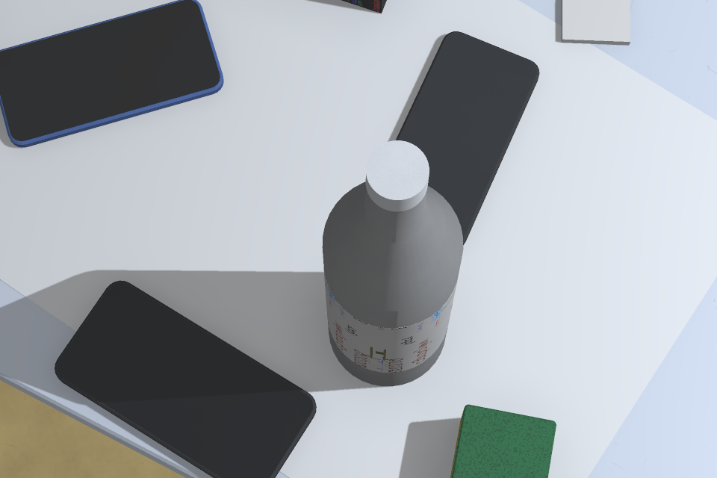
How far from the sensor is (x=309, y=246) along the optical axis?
1075 mm

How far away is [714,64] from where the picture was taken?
3.656ft

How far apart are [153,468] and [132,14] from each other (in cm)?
96.8

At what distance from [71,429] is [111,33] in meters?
0.972

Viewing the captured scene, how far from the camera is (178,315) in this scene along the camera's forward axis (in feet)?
3.454

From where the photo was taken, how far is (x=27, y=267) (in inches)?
42.17

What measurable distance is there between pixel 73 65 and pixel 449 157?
10.30 inches

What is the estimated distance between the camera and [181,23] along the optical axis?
3.656ft

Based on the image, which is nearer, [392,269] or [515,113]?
[392,269]

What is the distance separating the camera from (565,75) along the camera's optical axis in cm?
111.1

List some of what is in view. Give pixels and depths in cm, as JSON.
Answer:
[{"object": "bottle", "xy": [390, 269], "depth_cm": 84.3}]

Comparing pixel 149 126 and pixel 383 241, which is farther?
pixel 149 126

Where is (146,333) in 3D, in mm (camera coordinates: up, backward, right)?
(-61, -1049, -136)

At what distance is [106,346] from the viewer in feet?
3.433

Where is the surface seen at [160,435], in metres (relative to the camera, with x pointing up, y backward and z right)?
(-0.123, -1.029, -0.124)

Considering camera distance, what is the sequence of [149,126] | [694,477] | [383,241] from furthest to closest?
[149,126] > [694,477] > [383,241]

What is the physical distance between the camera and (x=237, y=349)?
1047 mm

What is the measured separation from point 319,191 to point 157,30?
0.518 feet
